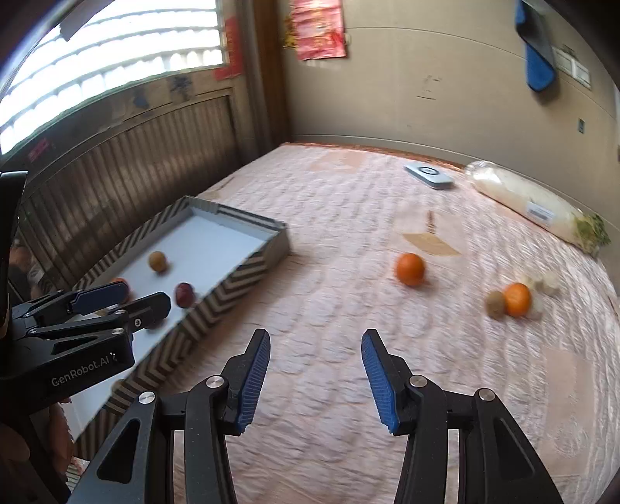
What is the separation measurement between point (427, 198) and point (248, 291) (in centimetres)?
31.2

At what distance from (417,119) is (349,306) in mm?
675

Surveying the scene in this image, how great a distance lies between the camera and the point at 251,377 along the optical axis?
8.5cm

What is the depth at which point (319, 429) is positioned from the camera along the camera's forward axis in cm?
13.9

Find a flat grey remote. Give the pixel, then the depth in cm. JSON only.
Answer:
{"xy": [428, 176], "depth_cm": 37.0}

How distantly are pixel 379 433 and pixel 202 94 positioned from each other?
716 mm

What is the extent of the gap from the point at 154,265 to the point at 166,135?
1.223ft

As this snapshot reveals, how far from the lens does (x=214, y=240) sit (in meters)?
0.299

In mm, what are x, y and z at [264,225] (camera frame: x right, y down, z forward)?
(-54, -58, 268)

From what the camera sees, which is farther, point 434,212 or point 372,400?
point 434,212

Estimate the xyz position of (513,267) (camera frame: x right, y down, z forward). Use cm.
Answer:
(25.6, -1.0, 22.3)

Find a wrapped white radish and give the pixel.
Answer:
[535, 207]

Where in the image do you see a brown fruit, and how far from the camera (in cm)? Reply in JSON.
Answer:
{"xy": [495, 304], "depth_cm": 17.5}

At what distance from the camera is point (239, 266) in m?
0.205

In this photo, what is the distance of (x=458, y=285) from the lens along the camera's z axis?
21.6cm

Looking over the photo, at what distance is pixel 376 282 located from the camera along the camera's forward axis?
9.03 inches

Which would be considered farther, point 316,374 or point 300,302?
point 300,302

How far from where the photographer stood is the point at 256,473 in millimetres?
117

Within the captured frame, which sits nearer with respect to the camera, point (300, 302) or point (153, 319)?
point (153, 319)

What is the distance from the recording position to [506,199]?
305 millimetres
